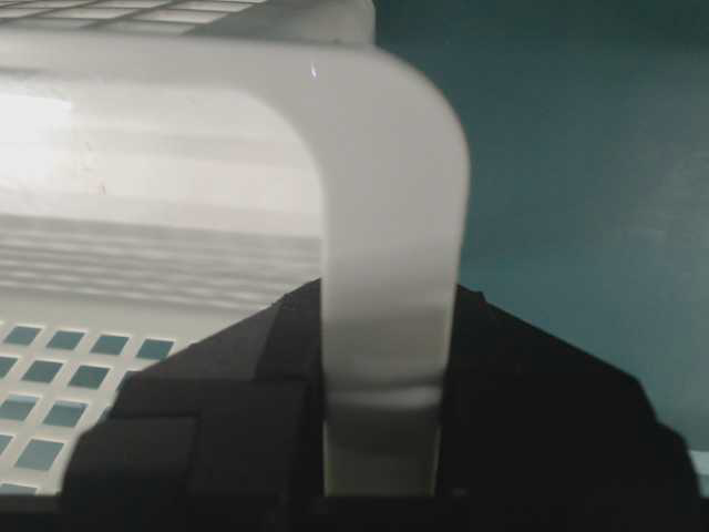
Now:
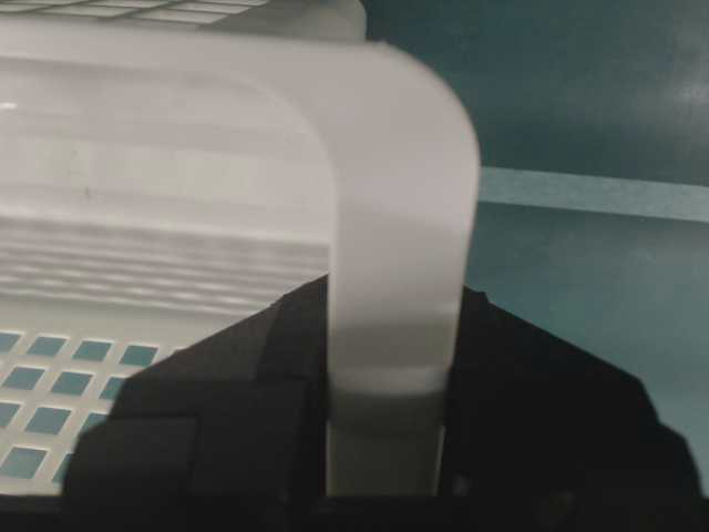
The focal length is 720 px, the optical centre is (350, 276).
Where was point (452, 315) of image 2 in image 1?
moved
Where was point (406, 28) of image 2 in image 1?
hidden
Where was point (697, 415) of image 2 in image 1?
out of view
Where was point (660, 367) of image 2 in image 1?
out of view
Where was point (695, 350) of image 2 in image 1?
out of view
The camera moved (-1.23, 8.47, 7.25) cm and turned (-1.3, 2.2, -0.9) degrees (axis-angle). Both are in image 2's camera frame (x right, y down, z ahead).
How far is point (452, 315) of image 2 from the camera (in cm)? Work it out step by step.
Match in image 1: it moved, so can't triangulate
Depth: about 10.2 cm
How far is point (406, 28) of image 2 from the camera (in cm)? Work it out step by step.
Match in image 1: hidden, so can't triangulate
Depth: about 19.8 cm
